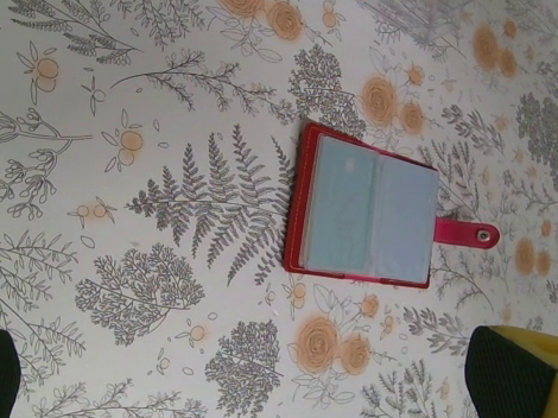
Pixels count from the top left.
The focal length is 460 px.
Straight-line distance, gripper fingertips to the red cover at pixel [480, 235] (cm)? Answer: 36.1 centimeters
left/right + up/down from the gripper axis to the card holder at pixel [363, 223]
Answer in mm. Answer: Right 96 millimeters, down 108 millimeters
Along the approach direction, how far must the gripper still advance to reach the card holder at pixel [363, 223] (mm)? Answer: 227 millimeters
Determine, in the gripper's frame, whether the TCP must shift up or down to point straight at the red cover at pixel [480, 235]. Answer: Down
